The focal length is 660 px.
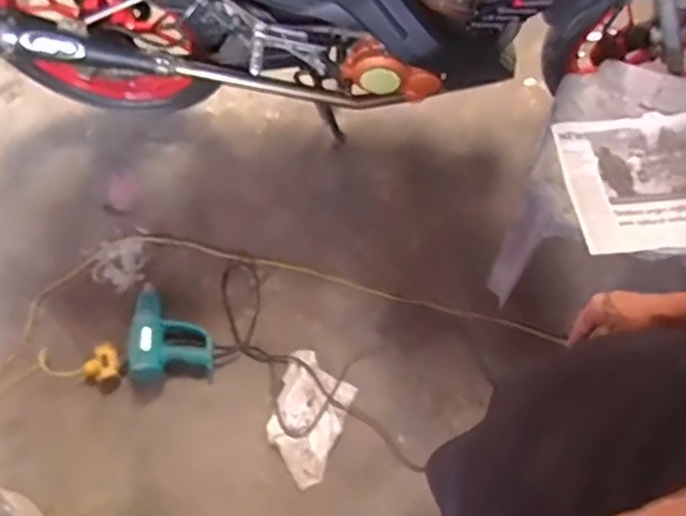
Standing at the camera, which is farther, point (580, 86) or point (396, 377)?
point (396, 377)

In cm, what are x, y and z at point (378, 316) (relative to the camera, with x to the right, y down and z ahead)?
(8.4, 13.6, 156.0)

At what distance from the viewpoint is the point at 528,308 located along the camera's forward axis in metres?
1.568

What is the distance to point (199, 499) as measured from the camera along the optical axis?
55.72 inches

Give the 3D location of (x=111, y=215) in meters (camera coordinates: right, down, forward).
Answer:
(-0.578, -0.105, 1.662)

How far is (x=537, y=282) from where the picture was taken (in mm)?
1526

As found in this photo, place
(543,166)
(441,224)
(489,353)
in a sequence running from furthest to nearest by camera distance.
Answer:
1. (441,224)
2. (489,353)
3. (543,166)

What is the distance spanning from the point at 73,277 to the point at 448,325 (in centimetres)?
90.6

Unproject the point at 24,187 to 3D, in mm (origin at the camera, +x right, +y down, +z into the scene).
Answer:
(-819, -182, 1711)

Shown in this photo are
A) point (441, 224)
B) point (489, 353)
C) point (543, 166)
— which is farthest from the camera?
point (441, 224)

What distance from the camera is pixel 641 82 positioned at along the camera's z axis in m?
1.230

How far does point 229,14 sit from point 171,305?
677 millimetres

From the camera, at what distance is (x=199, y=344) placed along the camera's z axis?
1522 mm

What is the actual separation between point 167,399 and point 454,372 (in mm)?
649

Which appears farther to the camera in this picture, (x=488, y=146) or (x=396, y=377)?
(x=488, y=146)

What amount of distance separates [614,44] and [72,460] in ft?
4.814

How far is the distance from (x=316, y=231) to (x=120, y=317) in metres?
0.515

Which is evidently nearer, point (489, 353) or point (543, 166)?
point (543, 166)

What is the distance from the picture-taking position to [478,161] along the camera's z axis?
169.4 centimetres

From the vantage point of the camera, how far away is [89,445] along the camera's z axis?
4.848ft

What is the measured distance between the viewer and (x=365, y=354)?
61.25 inches

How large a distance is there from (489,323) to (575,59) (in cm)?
61.8

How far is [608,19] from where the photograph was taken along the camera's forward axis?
1.425 m
